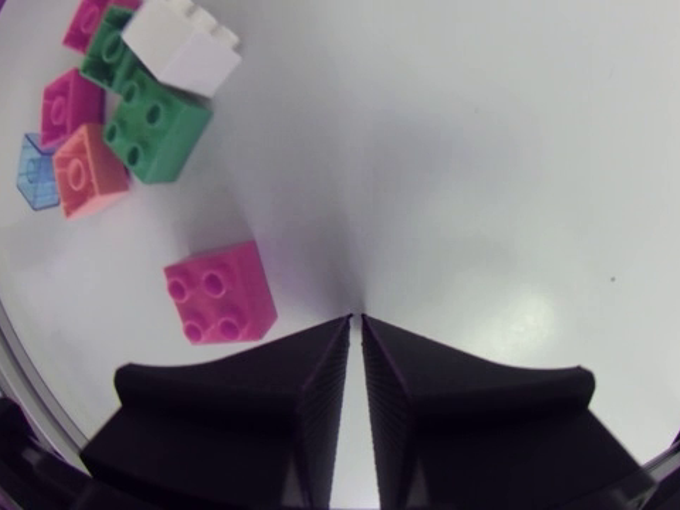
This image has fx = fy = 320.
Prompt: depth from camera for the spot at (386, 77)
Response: That's 9 centimetres.

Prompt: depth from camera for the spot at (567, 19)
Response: That's 7 centimetres.

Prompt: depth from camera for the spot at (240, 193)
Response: That's 11 centimetres.

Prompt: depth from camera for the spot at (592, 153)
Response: That's 9 centimetres.

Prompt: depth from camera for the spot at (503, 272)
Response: That's 10 centimetres.

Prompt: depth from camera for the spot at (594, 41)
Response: That's 7 centimetres.

